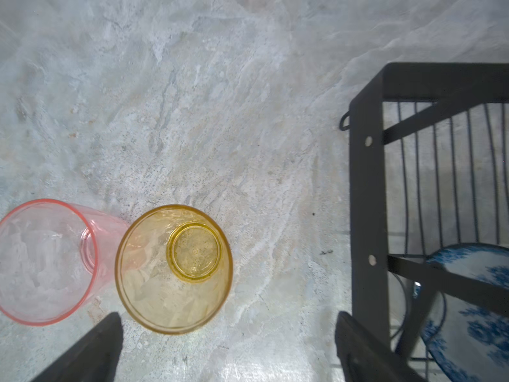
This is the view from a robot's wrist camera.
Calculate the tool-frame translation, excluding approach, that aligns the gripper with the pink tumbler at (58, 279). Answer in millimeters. Move the gripper 186 mm to the left and 93 mm down.
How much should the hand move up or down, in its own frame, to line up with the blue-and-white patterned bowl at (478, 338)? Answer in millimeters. The gripper should go 105 mm down.
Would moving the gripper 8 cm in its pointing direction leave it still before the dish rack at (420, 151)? Yes
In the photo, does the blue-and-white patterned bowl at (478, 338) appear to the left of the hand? No
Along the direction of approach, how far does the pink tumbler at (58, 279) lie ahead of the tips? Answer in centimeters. The pink tumbler at (58, 279) is 11.8 cm ahead.
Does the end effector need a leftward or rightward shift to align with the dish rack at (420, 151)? Right for the dish rack at (420, 151).
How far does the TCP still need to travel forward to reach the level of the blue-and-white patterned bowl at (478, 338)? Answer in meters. Still 0.058 m.
